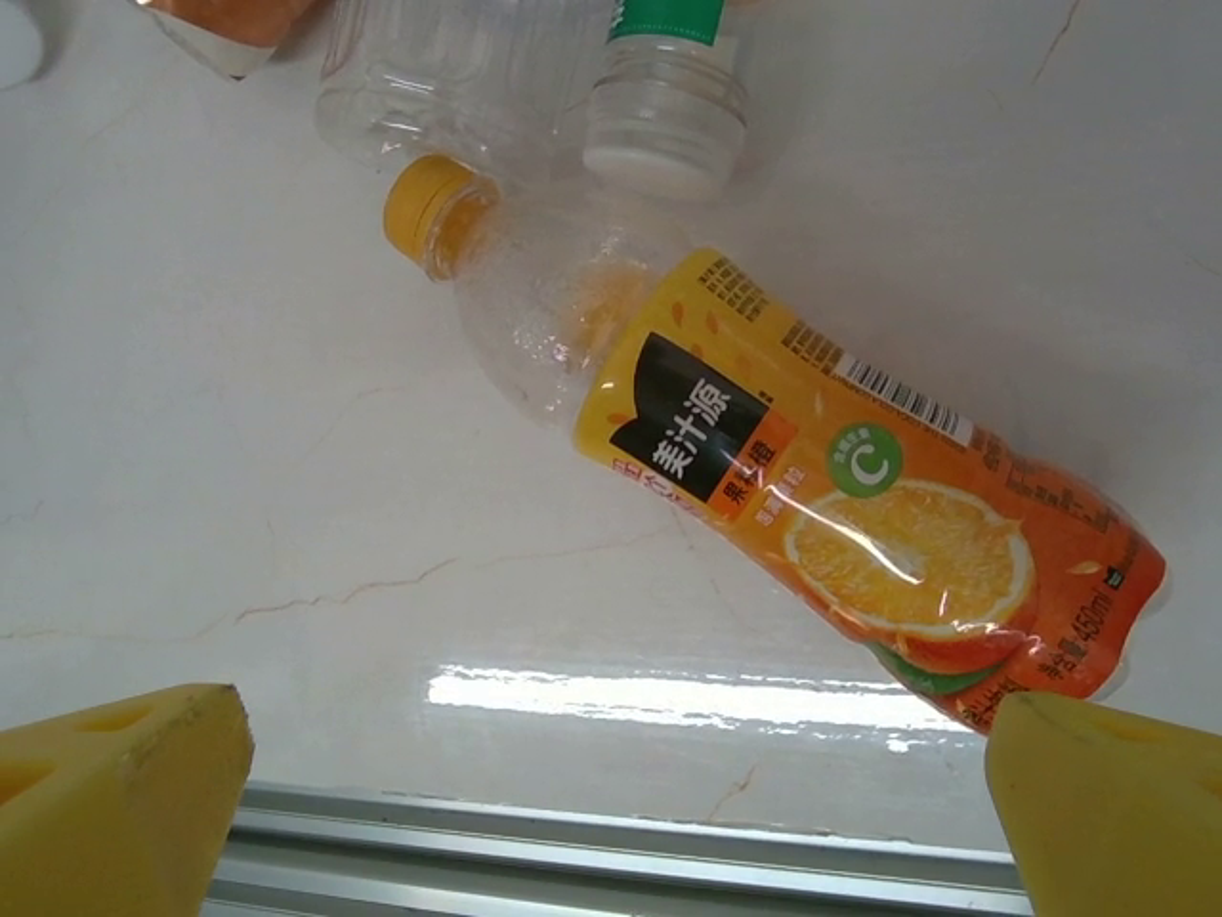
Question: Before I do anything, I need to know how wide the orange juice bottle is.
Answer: 5.2 cm

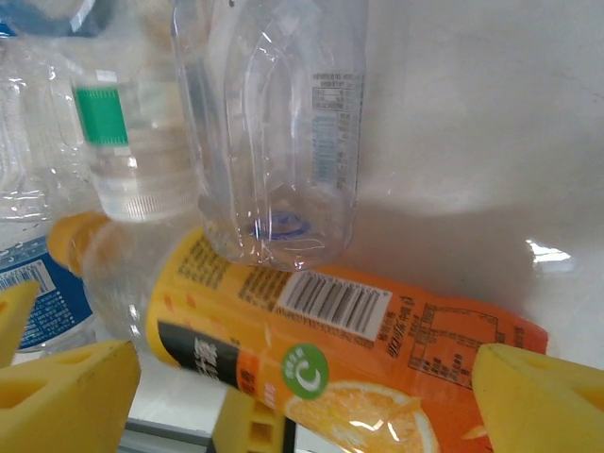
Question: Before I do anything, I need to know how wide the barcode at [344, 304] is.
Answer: 1.4 cm

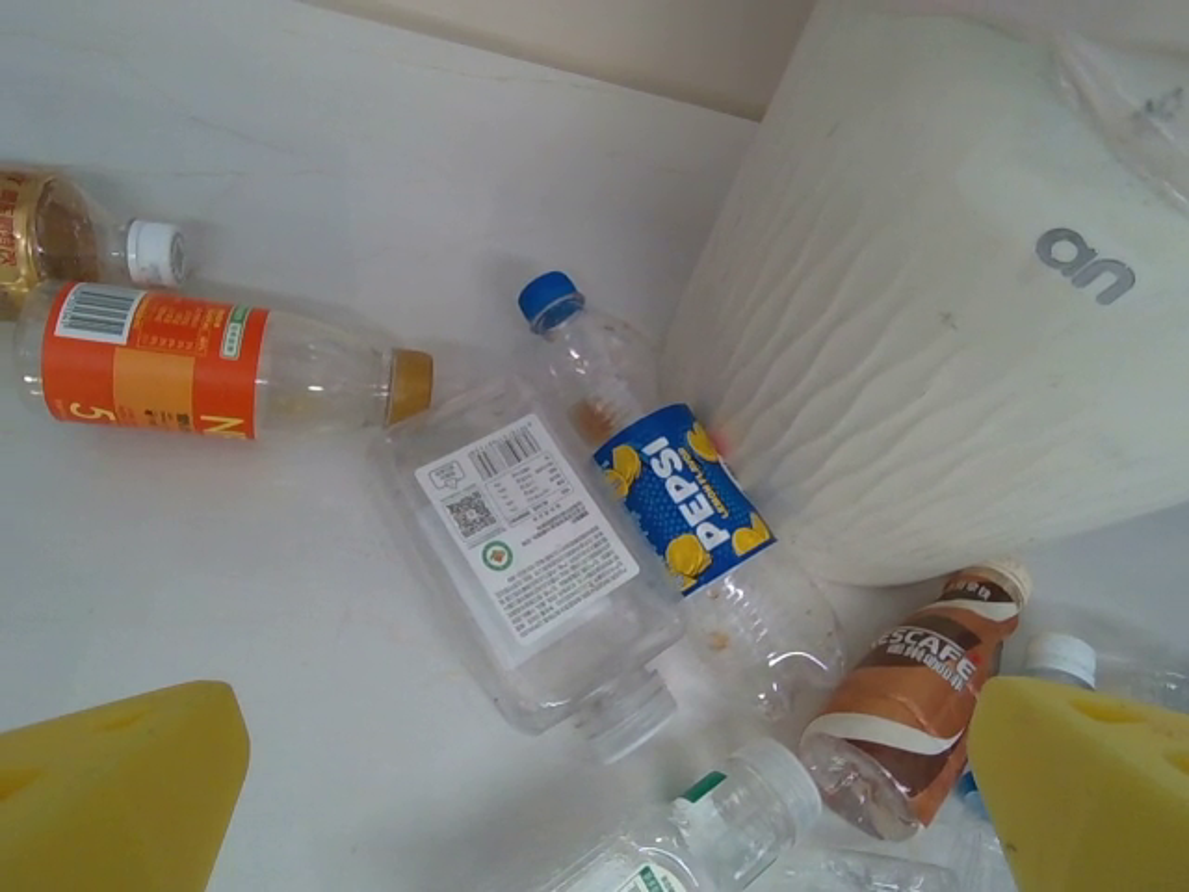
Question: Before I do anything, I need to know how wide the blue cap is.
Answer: 3.0 cm

